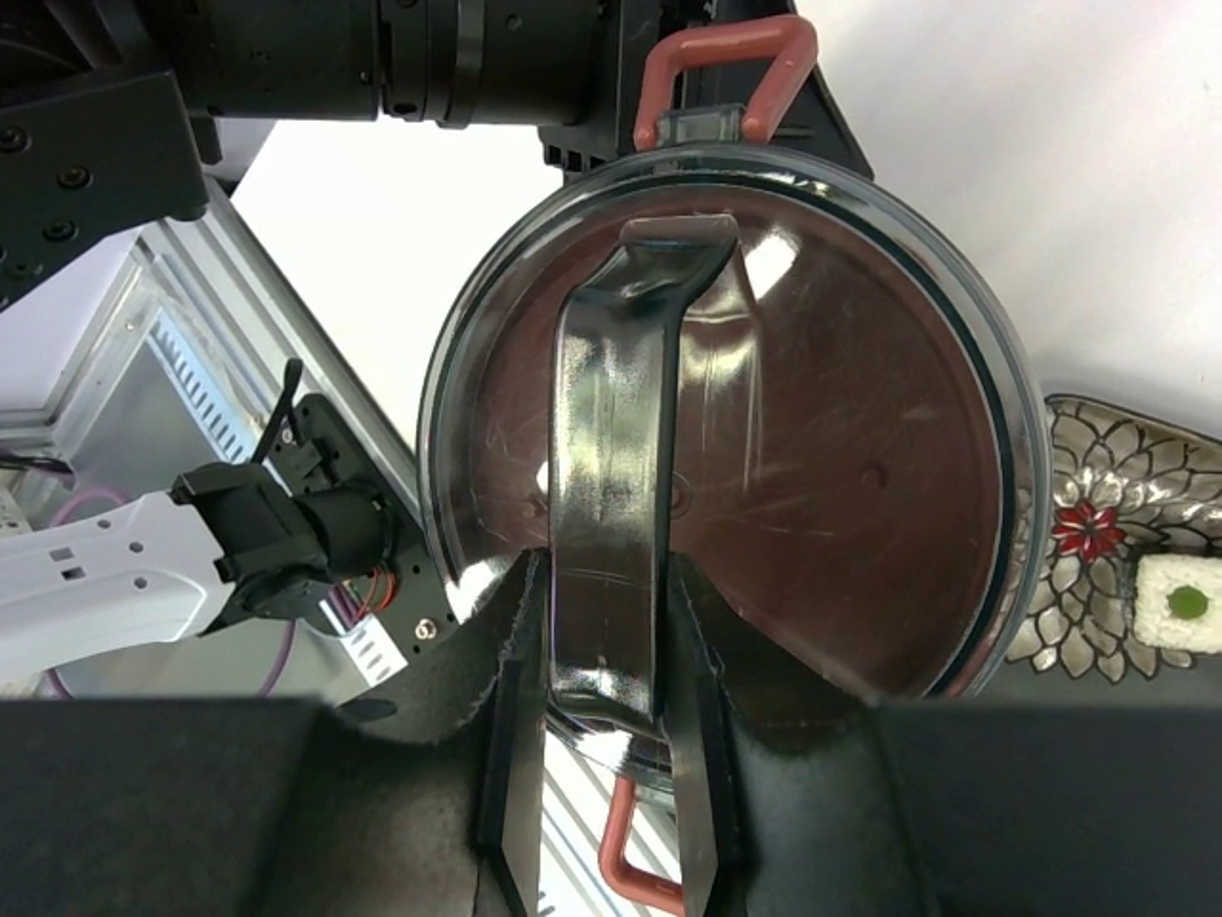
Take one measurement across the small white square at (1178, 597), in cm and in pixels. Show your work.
True span ≈ 4.0 cm
Endpoints: (1178, 554), (1178, 648)
Span in the image = 648 − 554 = 94 px
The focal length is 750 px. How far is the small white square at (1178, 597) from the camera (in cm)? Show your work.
Depth = focal length × true span ÷ span in the image = 750 × 4.0 ÷ 94 = 31.9 cm
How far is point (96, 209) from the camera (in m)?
0.15
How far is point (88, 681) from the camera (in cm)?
66.9
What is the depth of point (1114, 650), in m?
0.34
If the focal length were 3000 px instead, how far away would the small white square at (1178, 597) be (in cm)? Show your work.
Depth = focal length × true span ÷ span in the image = 3000 × 4.0 ÷ 94 = 127.7 cm
